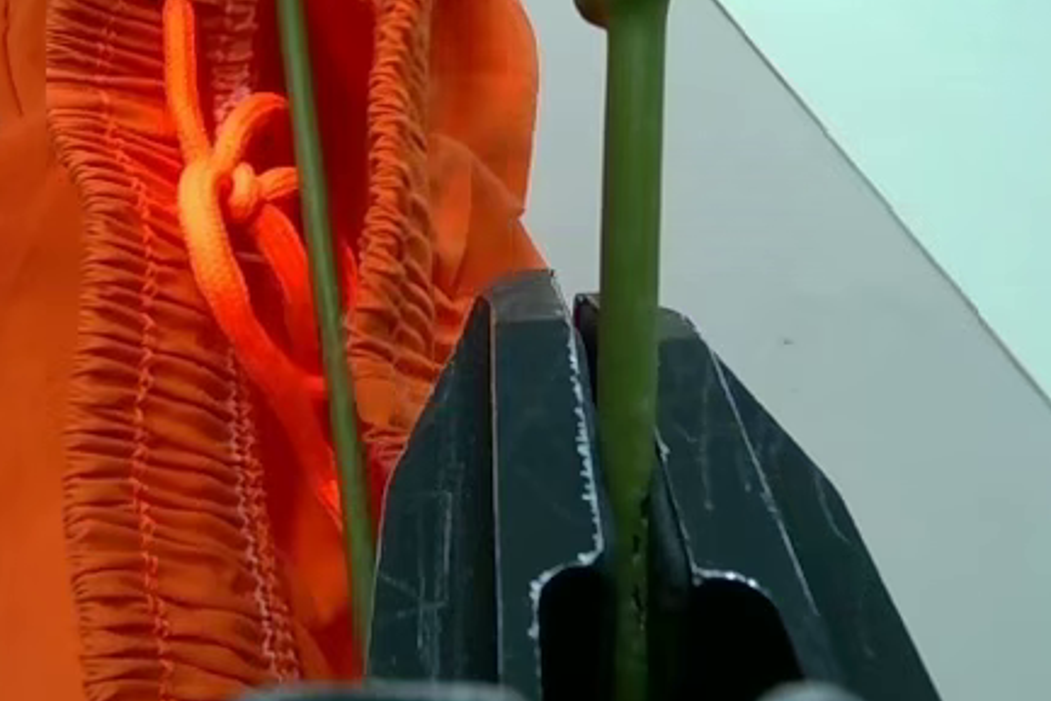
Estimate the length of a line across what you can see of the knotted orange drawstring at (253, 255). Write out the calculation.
Actual size ≈ 1.4 cm
Edge pixels: (191, 264), (304, 249)
Size in pixels = √((304 - 191)² + (264 - 249)²) = 114 px
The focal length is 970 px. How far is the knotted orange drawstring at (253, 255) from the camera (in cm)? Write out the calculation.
Depth = focal length · actual size / size in pixels = 970 · 1.4 / 114 = 11.9 cm
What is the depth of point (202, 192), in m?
0.121
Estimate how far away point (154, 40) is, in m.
0.132
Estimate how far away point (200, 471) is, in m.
0.108
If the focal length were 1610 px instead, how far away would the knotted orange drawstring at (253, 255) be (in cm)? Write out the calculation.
Depth = focal length · actual size / size in pixels = 1610 · 1.4 / 114 = 19.8 cm
